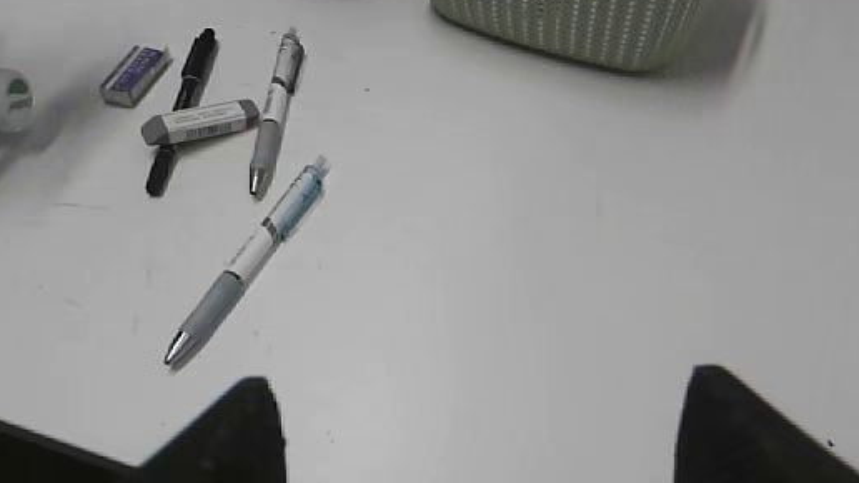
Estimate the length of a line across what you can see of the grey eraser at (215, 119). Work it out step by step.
Actual span ≈ 6.5 cm
Opposite edges: (142, 136), (259, 110)
Span in pixels = √((259 − 142)² + (136 − 110)²) = 120 px
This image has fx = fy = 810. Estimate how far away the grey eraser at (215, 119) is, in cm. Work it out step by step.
Distance = focal length × actual span ÷ span in pixels = 810 × 6.5 ÷ 120 = 43.9 cm
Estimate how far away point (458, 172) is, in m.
0.460
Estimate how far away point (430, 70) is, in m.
0.516
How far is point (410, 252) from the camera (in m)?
0.422
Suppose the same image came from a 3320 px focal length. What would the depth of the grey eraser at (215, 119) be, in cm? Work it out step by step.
Distance = focal length × actual span ÷ span in pixels = 3320 × 6.5 ÷ 120 = 179.8 cm
